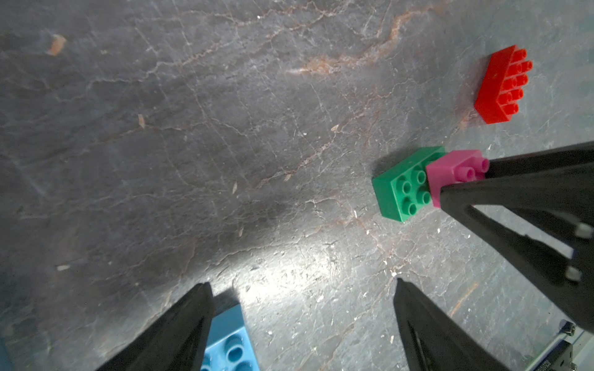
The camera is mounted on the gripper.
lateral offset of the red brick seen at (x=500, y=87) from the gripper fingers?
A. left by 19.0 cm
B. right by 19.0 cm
B
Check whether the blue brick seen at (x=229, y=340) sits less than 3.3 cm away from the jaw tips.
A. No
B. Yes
A
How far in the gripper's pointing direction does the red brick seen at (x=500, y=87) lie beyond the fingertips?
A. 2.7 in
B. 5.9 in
B
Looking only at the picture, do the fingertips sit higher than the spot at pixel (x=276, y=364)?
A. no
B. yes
B
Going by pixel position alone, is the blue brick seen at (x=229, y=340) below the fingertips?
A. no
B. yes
B
